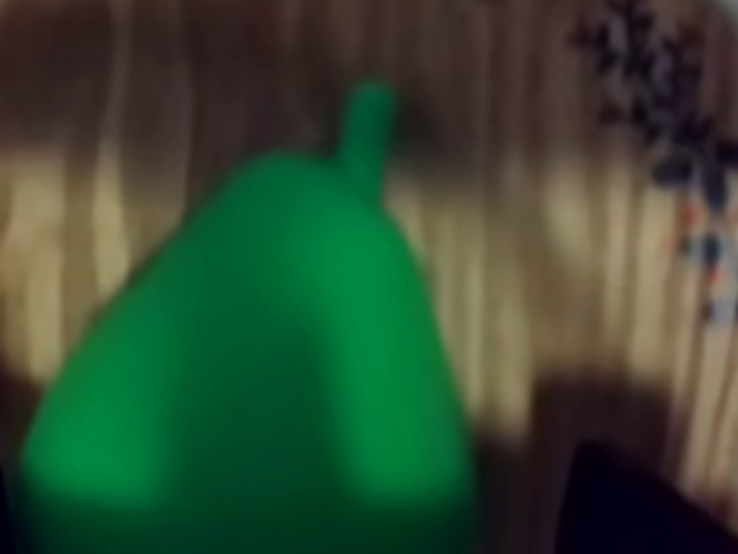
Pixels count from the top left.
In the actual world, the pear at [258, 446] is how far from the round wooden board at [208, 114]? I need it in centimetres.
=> about 6.4cm
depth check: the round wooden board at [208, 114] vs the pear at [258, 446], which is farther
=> the round wooden board
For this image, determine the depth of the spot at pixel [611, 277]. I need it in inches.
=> about 5.8in
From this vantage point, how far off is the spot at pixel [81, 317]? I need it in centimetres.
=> about 15.5cm
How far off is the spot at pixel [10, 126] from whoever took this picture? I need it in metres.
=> about 0.152m
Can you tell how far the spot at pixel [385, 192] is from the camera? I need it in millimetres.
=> about 151mm
